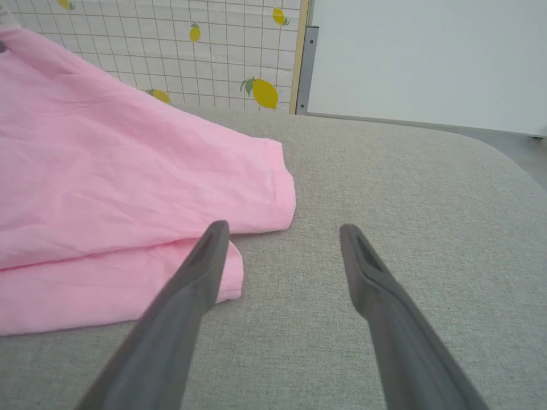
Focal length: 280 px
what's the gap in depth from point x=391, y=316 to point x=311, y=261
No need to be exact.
14cm
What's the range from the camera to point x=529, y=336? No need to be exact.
19cm
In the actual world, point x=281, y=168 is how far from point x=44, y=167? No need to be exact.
19cm
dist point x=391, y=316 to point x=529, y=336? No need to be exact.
20cm
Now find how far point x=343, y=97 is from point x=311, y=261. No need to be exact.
99cm
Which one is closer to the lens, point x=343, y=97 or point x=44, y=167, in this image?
Point x=44, y=167
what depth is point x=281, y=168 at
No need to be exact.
27cm
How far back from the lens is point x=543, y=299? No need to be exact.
21cm
